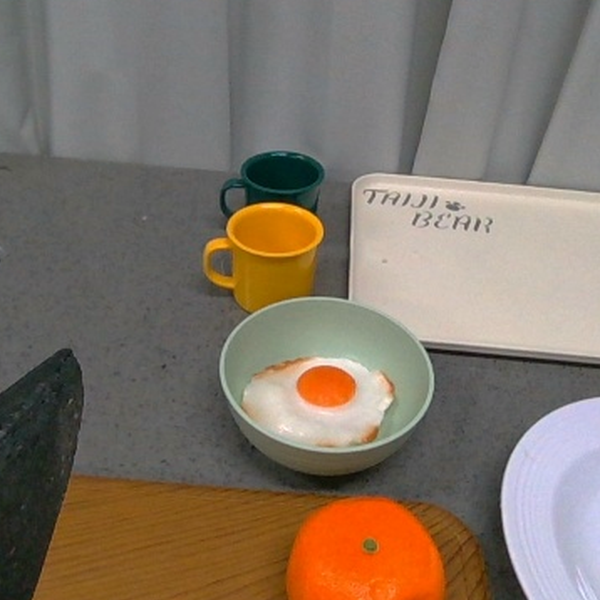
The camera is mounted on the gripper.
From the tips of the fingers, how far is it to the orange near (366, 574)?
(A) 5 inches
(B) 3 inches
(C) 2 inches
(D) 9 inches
D
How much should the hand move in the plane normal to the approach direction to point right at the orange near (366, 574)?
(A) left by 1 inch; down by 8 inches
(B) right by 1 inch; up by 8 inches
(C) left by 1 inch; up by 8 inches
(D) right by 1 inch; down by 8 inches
D
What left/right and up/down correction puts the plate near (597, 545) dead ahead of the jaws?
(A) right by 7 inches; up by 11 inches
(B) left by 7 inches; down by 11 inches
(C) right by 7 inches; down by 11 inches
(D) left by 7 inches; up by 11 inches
C
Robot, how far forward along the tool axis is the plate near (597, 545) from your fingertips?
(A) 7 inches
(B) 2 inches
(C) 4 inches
A
